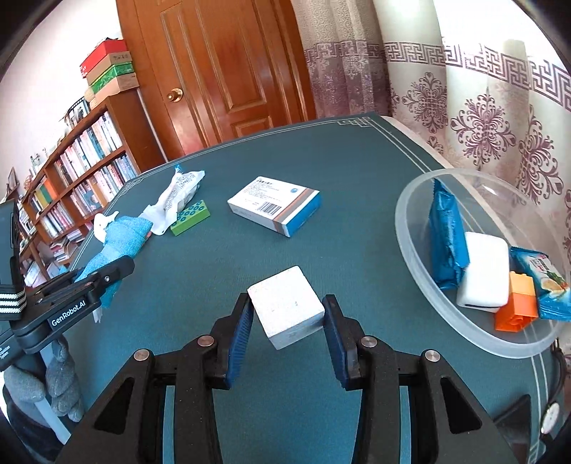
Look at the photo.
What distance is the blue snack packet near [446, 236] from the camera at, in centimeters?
about 13.1 cm
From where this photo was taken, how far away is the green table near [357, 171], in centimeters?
about 29.4 cm
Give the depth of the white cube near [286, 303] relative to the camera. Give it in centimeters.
about 10.6 cm
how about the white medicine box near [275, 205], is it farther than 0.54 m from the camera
no
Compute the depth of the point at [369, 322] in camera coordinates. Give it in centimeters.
about 15.3 cm
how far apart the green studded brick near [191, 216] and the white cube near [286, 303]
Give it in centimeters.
about 23.0 cm
